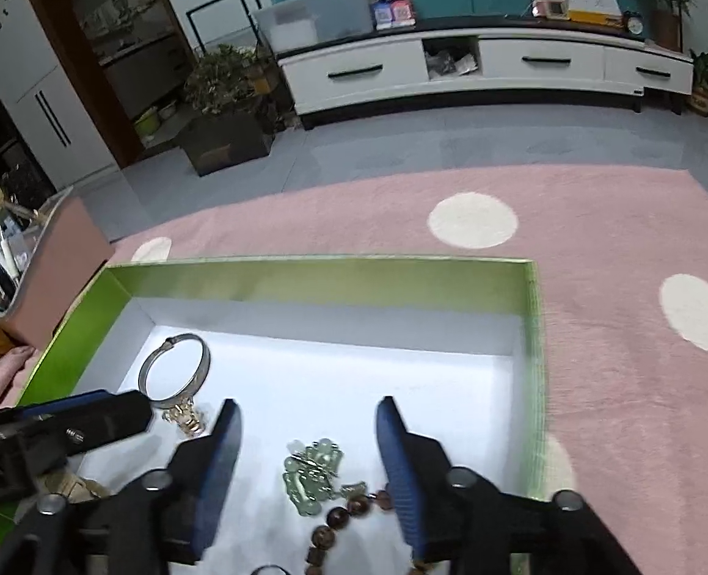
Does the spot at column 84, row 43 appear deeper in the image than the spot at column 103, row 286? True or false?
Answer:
True.
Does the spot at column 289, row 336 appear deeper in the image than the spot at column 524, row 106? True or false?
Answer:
False.
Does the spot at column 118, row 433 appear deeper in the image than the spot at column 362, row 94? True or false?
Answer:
False.
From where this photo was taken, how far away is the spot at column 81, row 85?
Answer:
Approx. 1.68 m.
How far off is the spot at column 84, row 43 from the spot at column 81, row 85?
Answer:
Approx. 0.34 m.
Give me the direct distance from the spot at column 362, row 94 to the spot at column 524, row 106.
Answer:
Approx. 0.73 m.
